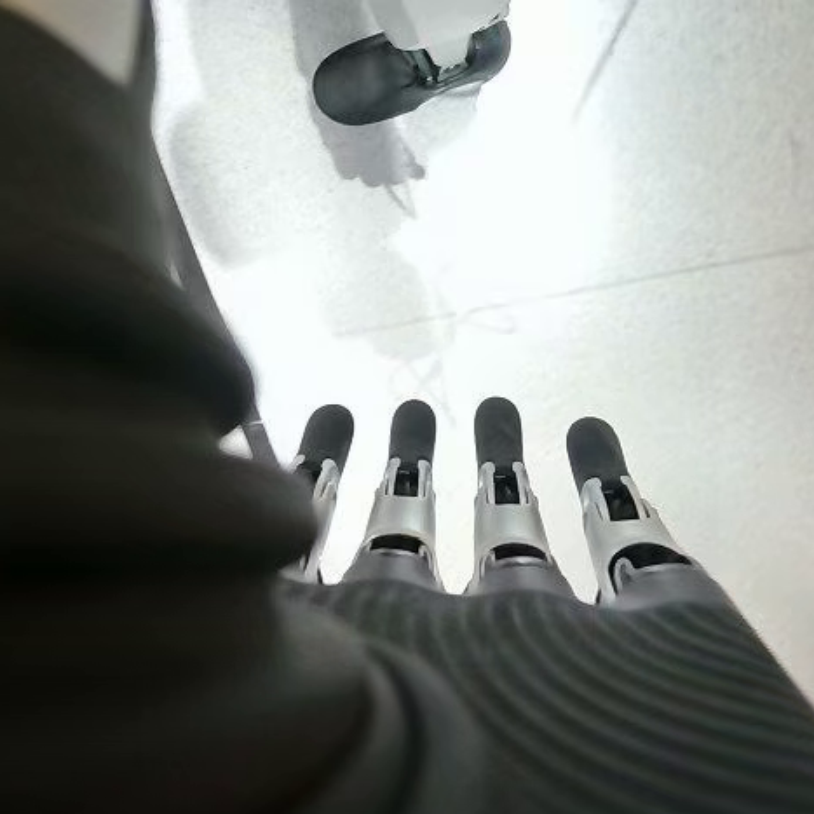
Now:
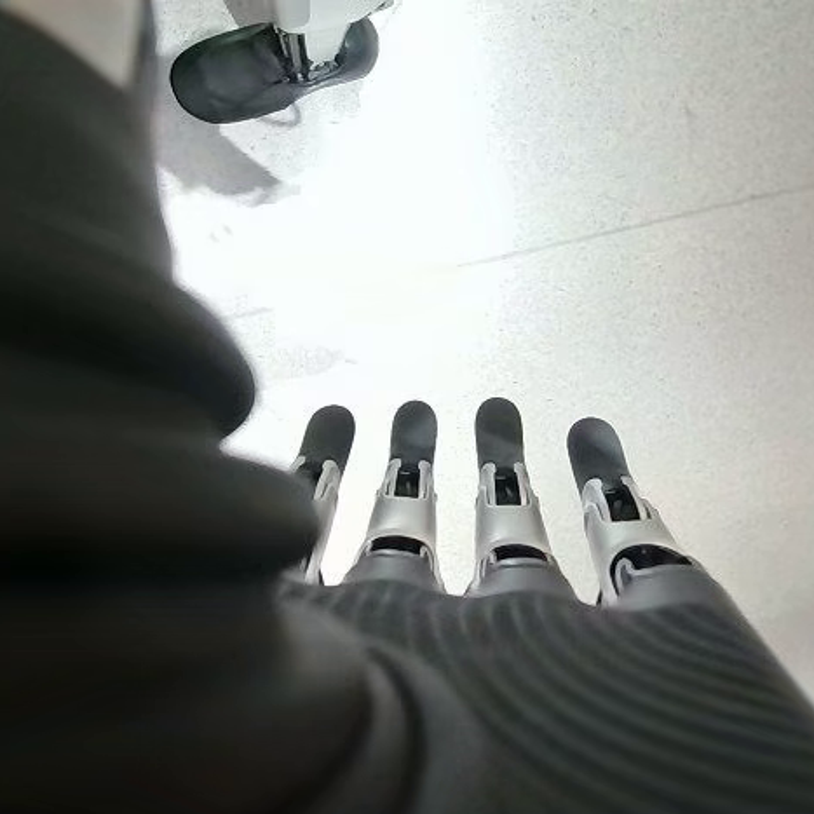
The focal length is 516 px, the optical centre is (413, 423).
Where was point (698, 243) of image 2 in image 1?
[801, 283]
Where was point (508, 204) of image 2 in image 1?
[578, 241]
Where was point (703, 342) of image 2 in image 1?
[804, 390]
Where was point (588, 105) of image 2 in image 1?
[672, 139]
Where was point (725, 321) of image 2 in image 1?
out of view
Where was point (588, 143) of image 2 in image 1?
[670, 178]
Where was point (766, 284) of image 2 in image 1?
out of view
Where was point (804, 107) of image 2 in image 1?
out of view
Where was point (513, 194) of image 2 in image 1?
[584, 231]
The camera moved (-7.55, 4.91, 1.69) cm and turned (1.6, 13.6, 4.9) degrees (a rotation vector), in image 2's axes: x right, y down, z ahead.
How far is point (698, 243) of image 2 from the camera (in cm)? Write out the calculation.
Same point in image 1: (801, 283)
Lens distortion: small
Corrected for the turn = (801, 283) rotated by (-1.6, -13.6, -4.9) degrees = (623, 292)
Disparity in x = 623 − 698 = -75 px
Pixels from centre = 623 − 413 = 210 px
Depth = (focal length × move right − pixels from centre × move ahead) / disparity = (516 × (-7.55) − 210 × 1.69) / (-75) = (-3895.8 − 354.9) / (-75) = -4250.7 / (-75) = 56.7 cm
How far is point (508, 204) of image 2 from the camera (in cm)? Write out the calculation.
Same point in image 1: (578, 241)
Lens distortion: small
Corrected for the turn = (578, 241) rotated by (-1.6, -13.6, -4.9) degrees = (435, 257)
Disparity in x = 435 − 508 = -73 px
Pixels from centre = 435 − 413 = 22 px
Depth = (focal length × move right − pixels from centre × move ahead) / disparity = (516 × (-7.55) − 22 × 1.69) / (-73) = (-3895.8 − 37.18) / (-73) = -3932.98 / (-73) = 53.9 cm
